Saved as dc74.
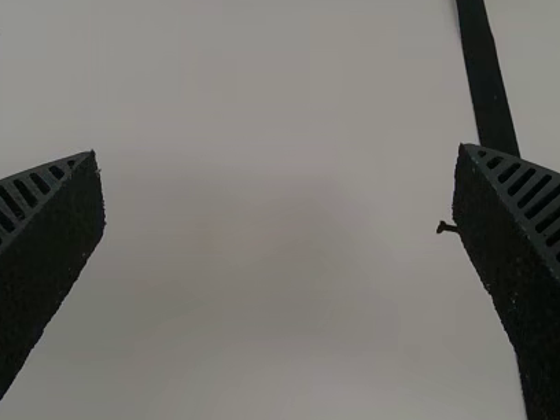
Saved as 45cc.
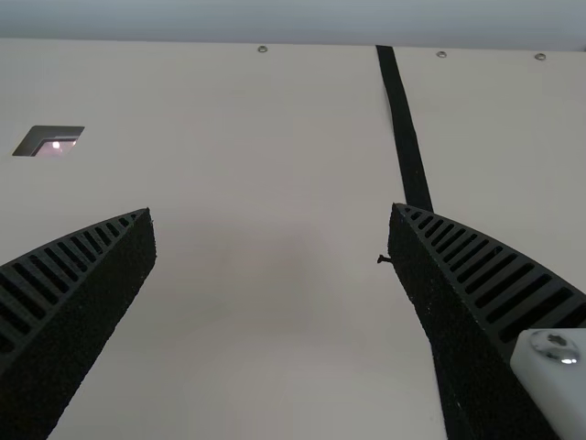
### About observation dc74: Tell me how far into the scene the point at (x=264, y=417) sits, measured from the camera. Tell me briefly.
About 25.4 cm.

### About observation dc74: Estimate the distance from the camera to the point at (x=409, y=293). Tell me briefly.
I'd estimate 28.3 cm.

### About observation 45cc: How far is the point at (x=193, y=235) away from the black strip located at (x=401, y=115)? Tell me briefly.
About 27.4 cm, straight-line.

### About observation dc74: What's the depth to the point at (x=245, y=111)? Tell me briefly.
It's roughly 35.5 cm from the lens.

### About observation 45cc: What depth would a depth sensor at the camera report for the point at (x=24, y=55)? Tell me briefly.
50.4 cm, roughly.

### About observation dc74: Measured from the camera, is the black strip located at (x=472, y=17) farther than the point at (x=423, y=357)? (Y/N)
Y

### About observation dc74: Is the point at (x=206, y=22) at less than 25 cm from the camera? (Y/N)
N

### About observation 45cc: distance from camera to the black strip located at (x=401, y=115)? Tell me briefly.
42.0 cm from the camera.

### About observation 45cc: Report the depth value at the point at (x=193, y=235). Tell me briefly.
Maybe 31.9 cm.

